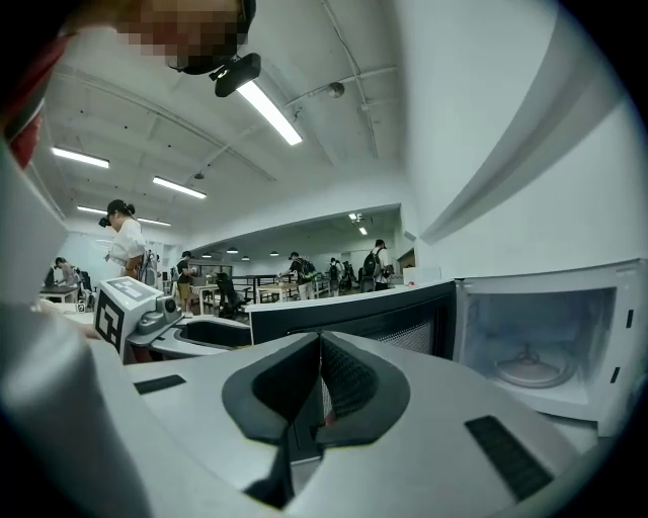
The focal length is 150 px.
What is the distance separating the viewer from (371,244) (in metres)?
4.564

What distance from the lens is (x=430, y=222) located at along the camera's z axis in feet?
4.712

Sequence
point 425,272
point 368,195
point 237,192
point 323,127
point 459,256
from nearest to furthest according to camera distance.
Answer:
point 459,256 → point 425,272 → point 323,127 → point 368,195 → point 237,192

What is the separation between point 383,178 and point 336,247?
2.621m

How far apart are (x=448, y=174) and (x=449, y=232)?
69.1 cm

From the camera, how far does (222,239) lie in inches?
160.00

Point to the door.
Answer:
[349,313]

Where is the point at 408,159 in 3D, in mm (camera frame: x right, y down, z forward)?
(1216, -1387, 1802)

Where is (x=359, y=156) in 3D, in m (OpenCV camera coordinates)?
(0.695, -1.888, 2.543)

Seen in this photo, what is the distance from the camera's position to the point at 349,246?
4.660 metres

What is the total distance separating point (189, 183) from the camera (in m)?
3.112

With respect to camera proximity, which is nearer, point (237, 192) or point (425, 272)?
point (425, 272)

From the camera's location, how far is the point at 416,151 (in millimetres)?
1378

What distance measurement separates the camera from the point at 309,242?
16.011ft

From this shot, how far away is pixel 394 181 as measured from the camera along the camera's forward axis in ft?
7.601

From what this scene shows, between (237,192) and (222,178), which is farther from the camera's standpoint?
(237,192)

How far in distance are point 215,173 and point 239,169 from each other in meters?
0.675

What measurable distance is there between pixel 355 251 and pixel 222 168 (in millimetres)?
4212
